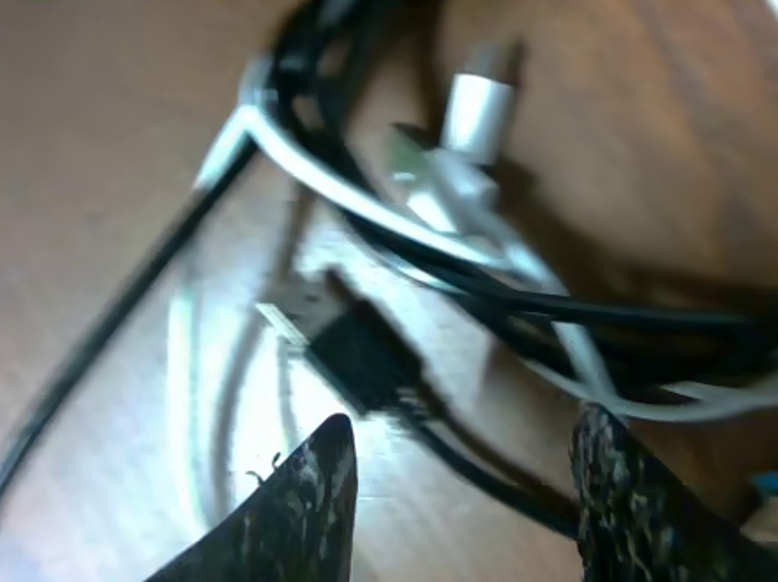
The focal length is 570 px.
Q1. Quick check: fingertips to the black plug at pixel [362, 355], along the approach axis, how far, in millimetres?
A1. Around 30 millimetres.

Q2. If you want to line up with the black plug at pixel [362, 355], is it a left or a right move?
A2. Left.

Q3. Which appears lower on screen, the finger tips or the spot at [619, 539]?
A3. The spot at [619, 539].

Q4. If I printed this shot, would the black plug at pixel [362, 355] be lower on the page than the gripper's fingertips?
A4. No.

